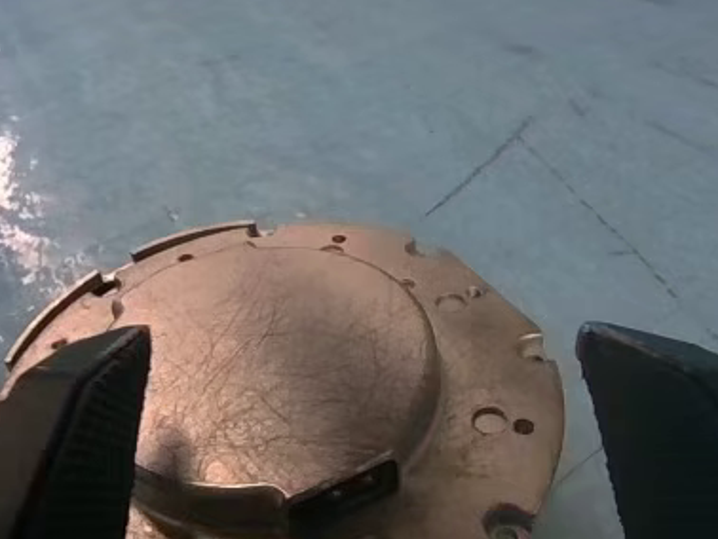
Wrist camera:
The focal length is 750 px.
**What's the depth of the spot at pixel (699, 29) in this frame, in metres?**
That's 0.294 m.

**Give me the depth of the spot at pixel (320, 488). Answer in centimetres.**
That's 10.5 cm.

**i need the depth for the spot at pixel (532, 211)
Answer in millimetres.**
It's roughly 224 mm from the lens.

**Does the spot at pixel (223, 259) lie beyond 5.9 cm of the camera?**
yes

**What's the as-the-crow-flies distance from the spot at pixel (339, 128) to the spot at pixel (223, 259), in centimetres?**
Close to 12.3 cm.

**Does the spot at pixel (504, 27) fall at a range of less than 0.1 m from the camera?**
no

